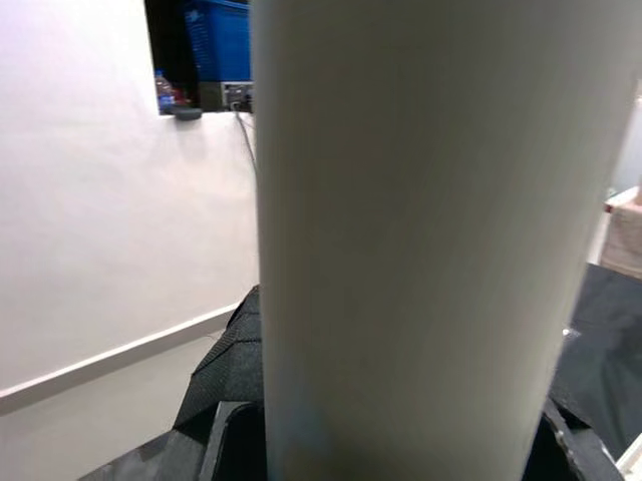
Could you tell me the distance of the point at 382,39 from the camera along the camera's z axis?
0.150 ft

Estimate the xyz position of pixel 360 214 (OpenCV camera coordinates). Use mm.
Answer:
(5, -3, 52)

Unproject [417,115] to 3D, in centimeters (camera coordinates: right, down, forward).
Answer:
(1.1, -1.4, 4.8)

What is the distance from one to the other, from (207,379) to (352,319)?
0.03m

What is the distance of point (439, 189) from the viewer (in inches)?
1.96

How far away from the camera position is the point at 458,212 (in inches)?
1.97

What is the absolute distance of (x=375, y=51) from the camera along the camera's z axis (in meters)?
0.05

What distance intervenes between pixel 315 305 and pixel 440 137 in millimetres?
28

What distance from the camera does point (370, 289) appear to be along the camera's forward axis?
5.4 centimetres

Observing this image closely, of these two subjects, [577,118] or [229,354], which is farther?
[229,354]

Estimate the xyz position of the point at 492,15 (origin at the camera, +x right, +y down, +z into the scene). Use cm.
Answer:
(1.9, -2.4, 4.5)

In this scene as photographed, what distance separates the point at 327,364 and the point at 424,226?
0.081 ft

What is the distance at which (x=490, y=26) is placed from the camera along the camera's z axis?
0.148ft

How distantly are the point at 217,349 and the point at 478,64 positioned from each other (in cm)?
6.4

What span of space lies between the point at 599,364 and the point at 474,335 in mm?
416

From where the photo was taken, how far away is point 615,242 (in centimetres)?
86.0

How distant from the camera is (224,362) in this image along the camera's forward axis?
72 mm

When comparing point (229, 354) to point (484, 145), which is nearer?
point (484, 145)

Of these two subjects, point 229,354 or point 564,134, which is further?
point 229,354

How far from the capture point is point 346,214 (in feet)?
0.17

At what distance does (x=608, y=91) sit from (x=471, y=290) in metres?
0.03
